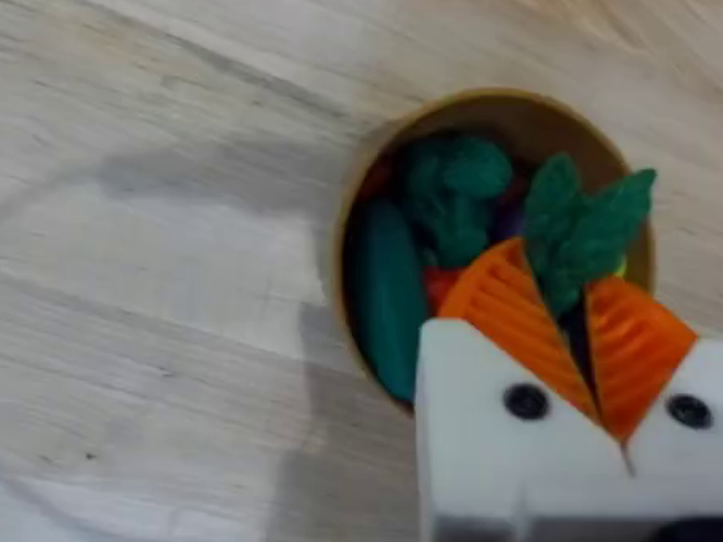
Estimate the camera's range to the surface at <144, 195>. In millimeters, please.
Maybe 306 mm.
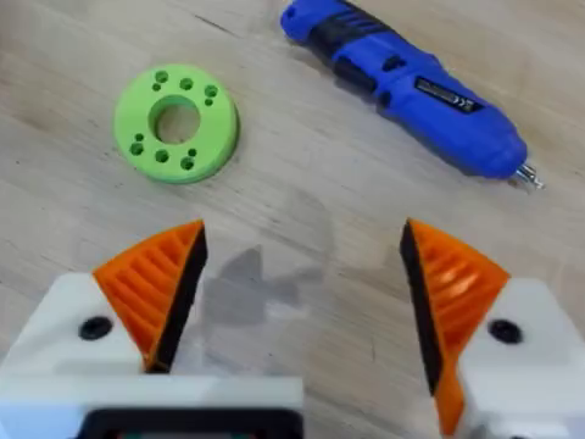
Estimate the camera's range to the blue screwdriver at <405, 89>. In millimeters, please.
Maybe 314 mm.
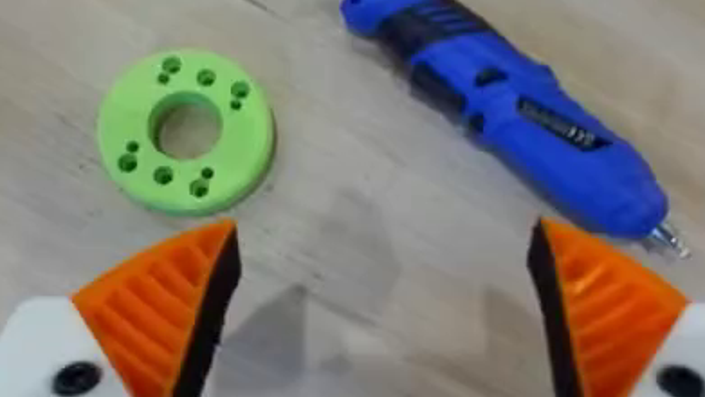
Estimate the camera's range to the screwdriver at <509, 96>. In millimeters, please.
Maybe 342 mm.
